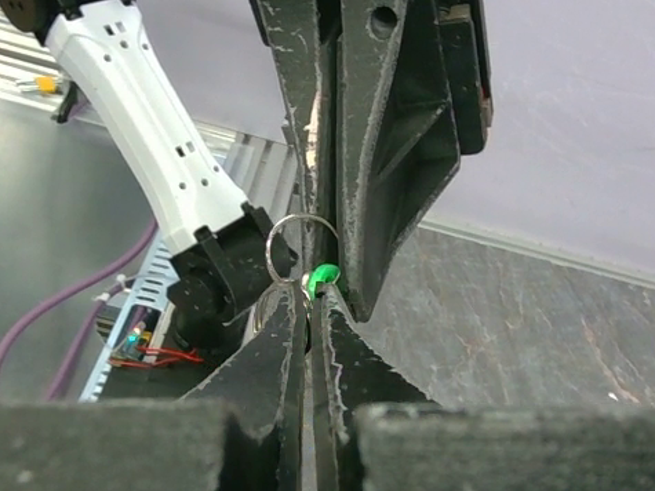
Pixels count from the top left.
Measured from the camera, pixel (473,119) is 20.4 cm away.
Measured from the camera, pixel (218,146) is 75.1 cm away.
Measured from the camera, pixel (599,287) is 74.9 cm away.
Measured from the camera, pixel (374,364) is 9.4 cm away.
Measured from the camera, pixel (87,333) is 53.5 cm away.
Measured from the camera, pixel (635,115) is 69.5 cm away.
